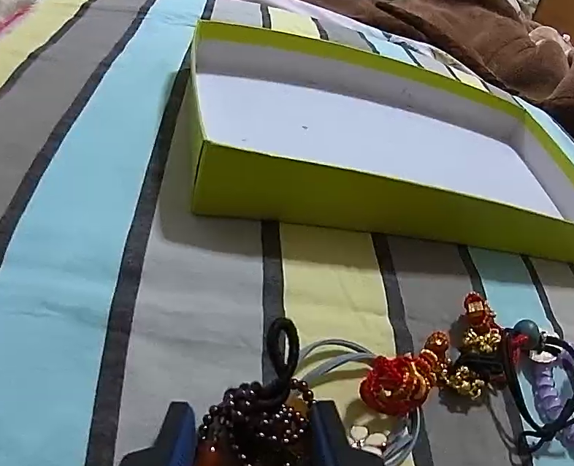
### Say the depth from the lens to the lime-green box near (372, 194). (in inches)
The lime-green box near (372, 194) sits about 7.2 in away.

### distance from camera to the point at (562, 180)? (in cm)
I'd say 30.4 cm.

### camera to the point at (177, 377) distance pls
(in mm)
Looks like 128 mm.

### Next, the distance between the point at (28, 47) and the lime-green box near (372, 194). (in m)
0.246 m

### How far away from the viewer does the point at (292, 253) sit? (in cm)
Somewhere near 18.0 cm.

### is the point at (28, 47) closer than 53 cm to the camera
yes

